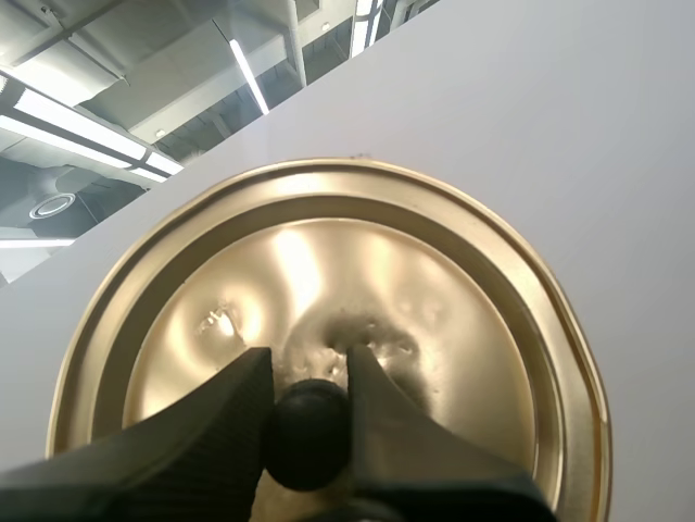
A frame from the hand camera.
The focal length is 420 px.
<question>Can you tell me which is farther away, the point at (673, 181) or the point at (677, 449)?</question>
<answer>The point at (673, 181)</answer>
<question>Which one is closer to the lens, the point at (492, 16) or the point at (669, 227), in this image?</question>
<answer>The point at (669, 227)</answer>
<question>How far is the point at (637, 314) from me, looking through this camera (cm)? Roughly is fine.</question>
<answer>30 cm</answer>
<question>From where this photo was taken, how far away is the point at (606, 307) (cm)? Roughly is fine.</question>
<answer>30 cm</answer>
<question>Please tell me the depth of the point at (546, 157) as seen from the camera. Report lengths in cm. Roughly is fine.</question>
<answer>34 cm</answer>
